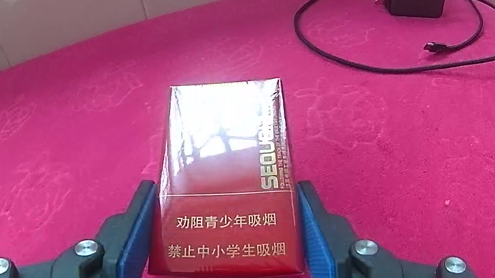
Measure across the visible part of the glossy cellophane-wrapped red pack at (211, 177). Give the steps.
True size ≈ 4.8 cm
Edge pixels: (160, 177), (290, 177)
Size in pixels = 290 - 160 = 130 px
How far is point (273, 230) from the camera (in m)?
0.097
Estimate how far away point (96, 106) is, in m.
0.247
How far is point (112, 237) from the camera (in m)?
0.082
